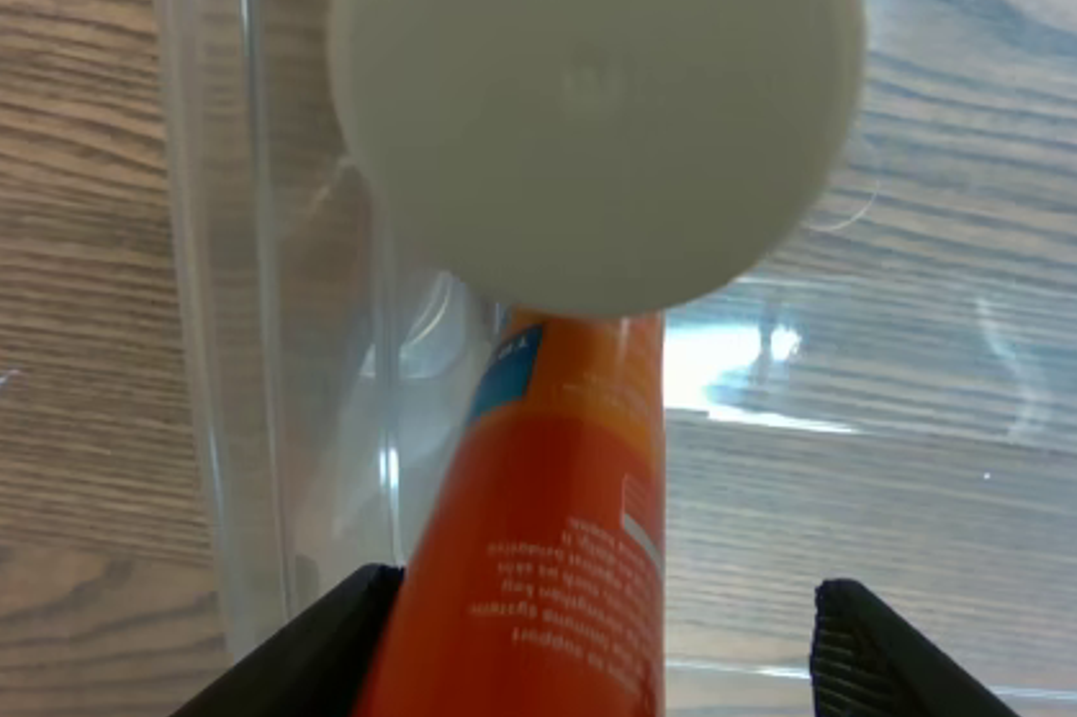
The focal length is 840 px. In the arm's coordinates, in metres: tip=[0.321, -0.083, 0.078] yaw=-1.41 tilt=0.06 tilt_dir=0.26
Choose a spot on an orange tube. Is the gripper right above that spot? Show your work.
Orange tube: pixel (515, 672)
Spot straight below the gripper: (606, 317)
Gap right in the picture ~ -0.006 m
Gap up in the picture ~ 0.015 m, ignoring height (the point only appears below the landing spot because of the viewpoint)
Picture right, in the arm's axes = (cos(yaw), sin(yaw)) = (cos(-1.41), sin(-1.41)) = (0.160, -0.987)
Picture up, in the arm's axes = (-sin(yaw), cos(yaw)) = (0.987, 0.160)
Move = gap right * picture right + gap up * picture up = -0.006 * (0.160, -0.987) + 0.015 * (0.987, 0.160) = (0.014, 0.008) m
Goal = tip + move = (0.321, -0.083) + (0.014, 0.008) = (0.335, -0.075) m
Length of the move = sqrt(0.014**2 + 0.008**2) = 0.016 m
Lined up (within 0.02 m)? 0.016 < 0.02, so yes
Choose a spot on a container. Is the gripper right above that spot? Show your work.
Container: pixel (1047, 399)
Spot straight below the gripper: (606, 317)
Gap right in the picture ~ 0.096 m
Gap up in the picture ~ -0.018 m
Picture right, in the arm's axes = (cos(yaw), sin(yaw)) = (cos(-1.41), sin(-1.41)) = (0.160, -0.987)
Picture up, in the arm's axes = (-sin(yaw), cos(yaw)) = (0.987, 0.160)
Move = gap right * picture right + gap up * picture up = 0.096 * (0.160, -0.987) + (-0.018) * (0.987, 0.160) = (-0.002, -0.098) m
Goal = tip + move = (0.321, -0.083) + (-0.002, -0.098) = (0.319, -0.181) m
Length of the move = sqrt((-0.002)**2 + (-0.098)**2) = 0.098 m
Lined up (within 0.02 m)? 0.098 >= 0.02, so no
